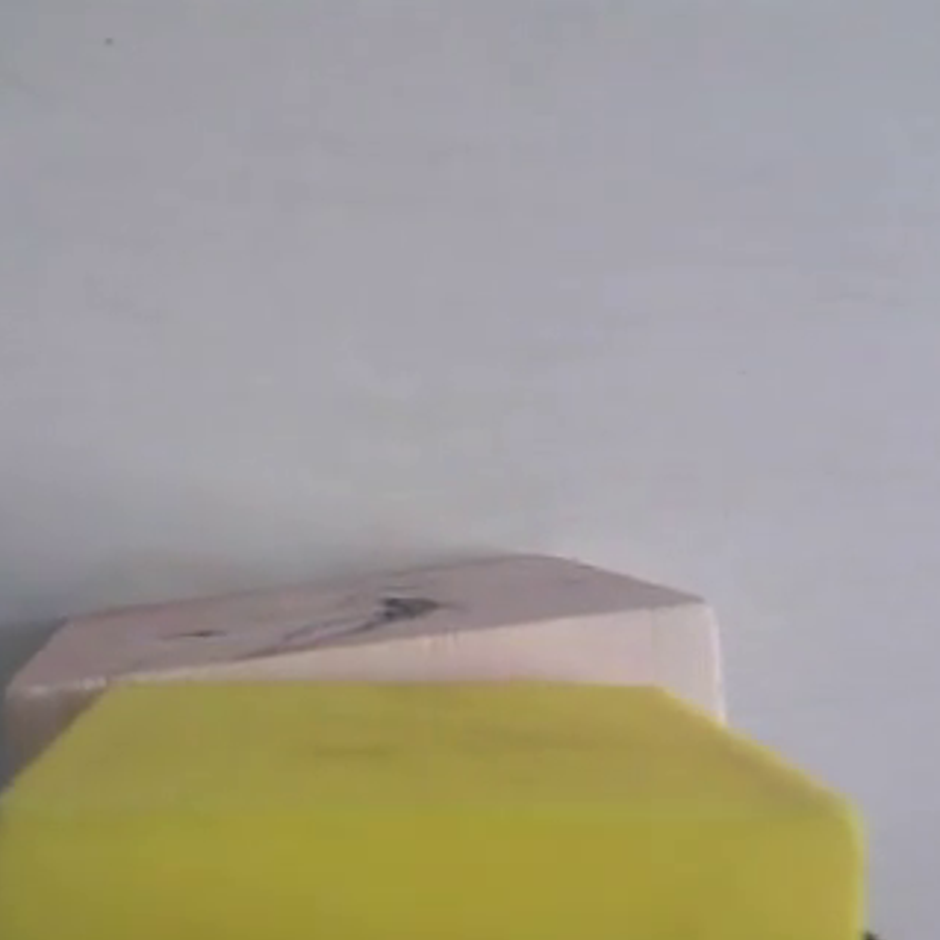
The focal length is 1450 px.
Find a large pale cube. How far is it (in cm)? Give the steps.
Pixel: (511, 617)
Opposite edges: (16, 676), (715, 629)
Apparent size = sqrt((715 - 16)**2 + (676 - 629)**2) = 701 px
Actual size ~ 7.6 cm
Depth = focal length * actual size / apparent size = 1450 * 7.6 / 701 = 15.7 cm
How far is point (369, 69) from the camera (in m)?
0.220
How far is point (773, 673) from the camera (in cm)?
24.1
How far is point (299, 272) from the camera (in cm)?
22.2
